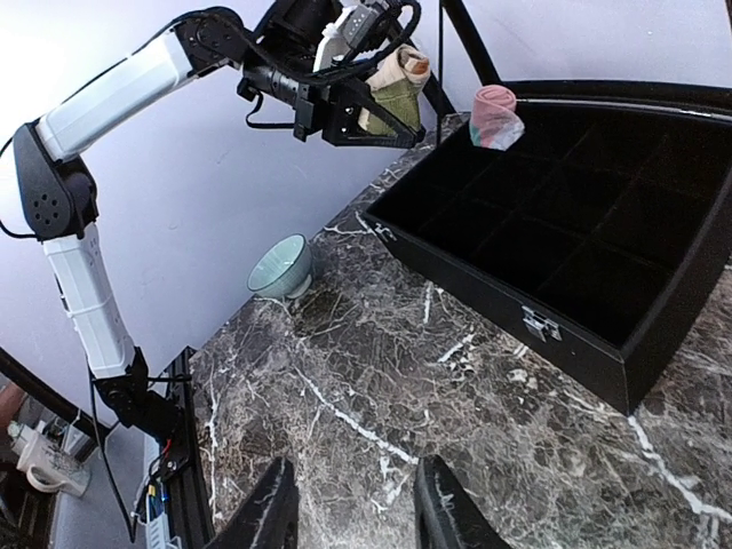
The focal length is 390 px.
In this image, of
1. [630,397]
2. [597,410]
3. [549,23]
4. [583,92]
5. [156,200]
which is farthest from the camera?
[156,200]

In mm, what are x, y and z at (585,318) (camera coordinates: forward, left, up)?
(227, -151, -28)

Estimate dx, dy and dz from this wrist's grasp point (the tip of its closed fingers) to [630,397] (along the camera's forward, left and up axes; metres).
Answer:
(0.096, -0.166, -0.022)

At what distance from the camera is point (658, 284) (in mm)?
198

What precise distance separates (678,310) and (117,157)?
29.46 inches

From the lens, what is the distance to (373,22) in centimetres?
27.0

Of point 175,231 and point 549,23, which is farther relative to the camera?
point 175,231

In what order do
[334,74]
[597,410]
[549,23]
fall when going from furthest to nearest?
[549,23], [334,74], [597,410]

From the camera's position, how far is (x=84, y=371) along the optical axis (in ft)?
2.080

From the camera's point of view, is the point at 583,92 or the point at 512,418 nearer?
the point at 512,418

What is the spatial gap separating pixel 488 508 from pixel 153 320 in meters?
0.669

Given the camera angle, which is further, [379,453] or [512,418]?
[379,453]

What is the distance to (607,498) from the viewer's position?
178mm

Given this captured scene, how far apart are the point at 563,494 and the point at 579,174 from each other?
26.9 cm

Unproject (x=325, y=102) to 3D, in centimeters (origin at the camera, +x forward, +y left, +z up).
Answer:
(31.8, 2.6, 15.0)

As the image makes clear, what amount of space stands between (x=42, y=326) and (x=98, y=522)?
371 millimetres

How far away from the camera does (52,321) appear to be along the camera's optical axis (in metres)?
0.582

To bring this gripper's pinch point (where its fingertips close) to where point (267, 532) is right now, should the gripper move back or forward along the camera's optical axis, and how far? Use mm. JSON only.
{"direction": "back", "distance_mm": 30}

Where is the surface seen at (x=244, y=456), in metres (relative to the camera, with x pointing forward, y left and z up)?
(0.403, 0.127, -0.207)

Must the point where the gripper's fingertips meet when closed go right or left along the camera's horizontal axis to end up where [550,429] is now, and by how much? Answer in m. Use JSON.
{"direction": "right", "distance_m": 0.135}

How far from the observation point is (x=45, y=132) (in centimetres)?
29.5

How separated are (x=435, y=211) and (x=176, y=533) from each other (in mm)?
490

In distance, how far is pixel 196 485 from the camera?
41.0 centimetres

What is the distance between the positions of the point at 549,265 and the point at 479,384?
11.0cm

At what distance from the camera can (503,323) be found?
307 mm

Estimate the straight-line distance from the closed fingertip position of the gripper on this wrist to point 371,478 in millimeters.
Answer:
232

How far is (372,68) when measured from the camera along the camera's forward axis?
0.963 feet
